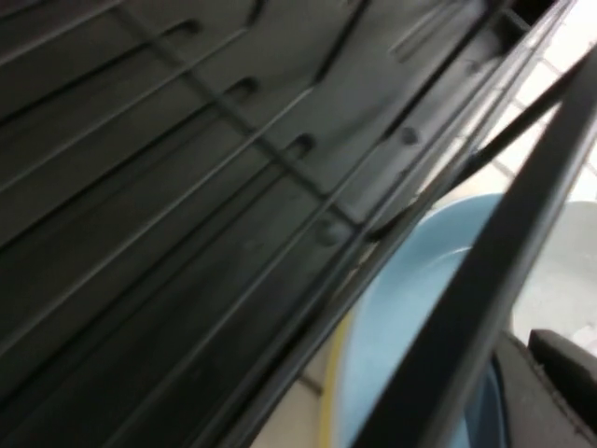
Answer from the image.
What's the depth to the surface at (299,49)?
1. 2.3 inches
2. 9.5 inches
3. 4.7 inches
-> 2
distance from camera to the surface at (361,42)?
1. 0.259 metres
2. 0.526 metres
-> 1
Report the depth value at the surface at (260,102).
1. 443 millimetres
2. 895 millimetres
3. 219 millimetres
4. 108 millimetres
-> 3
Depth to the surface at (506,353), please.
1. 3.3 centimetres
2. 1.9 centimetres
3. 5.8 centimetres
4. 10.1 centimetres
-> 4
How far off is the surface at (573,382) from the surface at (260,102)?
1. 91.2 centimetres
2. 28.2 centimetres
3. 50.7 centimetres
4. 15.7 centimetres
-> 4
